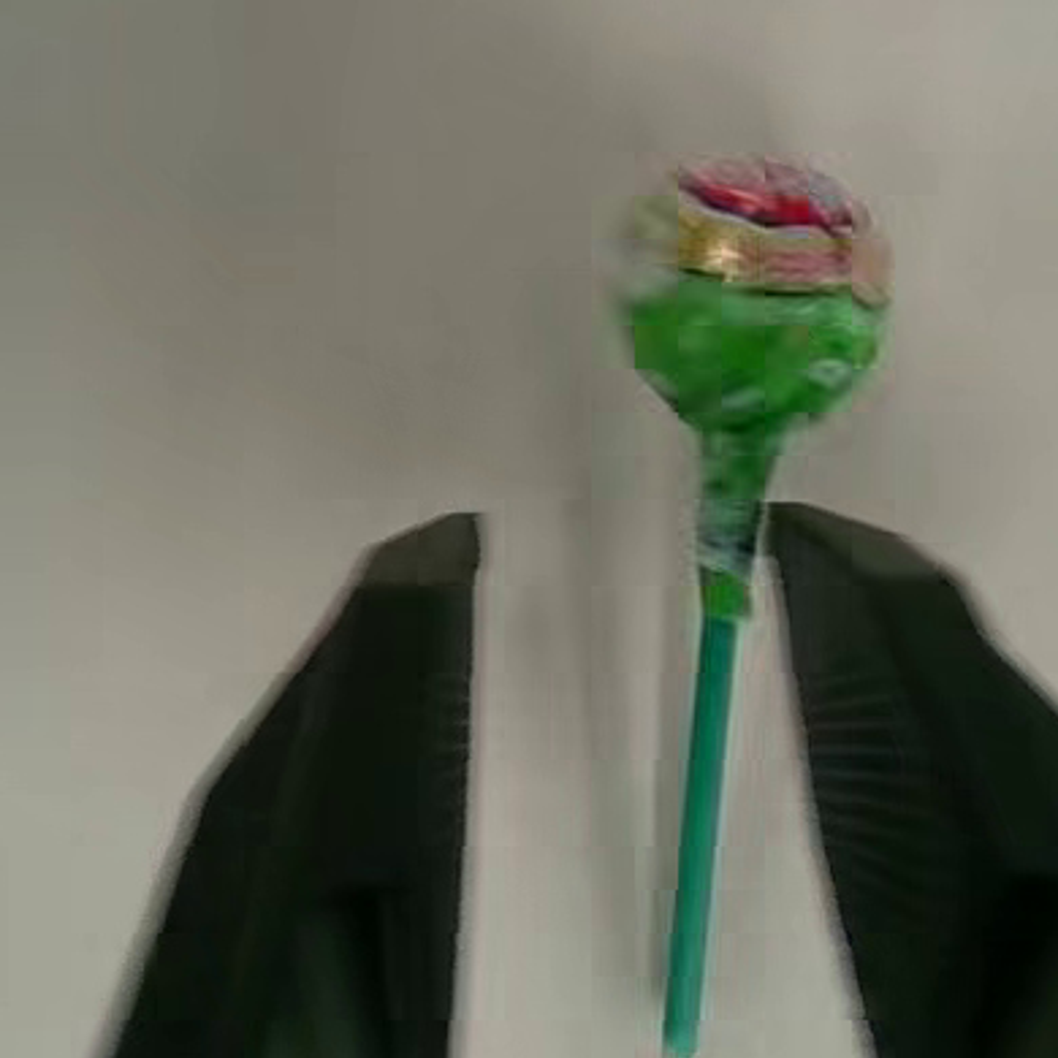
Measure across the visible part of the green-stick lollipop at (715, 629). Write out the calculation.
Actual size ≈ 9.5 cm
Opposite edges: (665, 1054), (772, 160)
Apparent size = sqrt((772 - 665)^2 + (1054 - 160)^2) = 900 px
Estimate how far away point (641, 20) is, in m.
0.114
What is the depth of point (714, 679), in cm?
11.2
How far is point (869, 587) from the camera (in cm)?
7.8
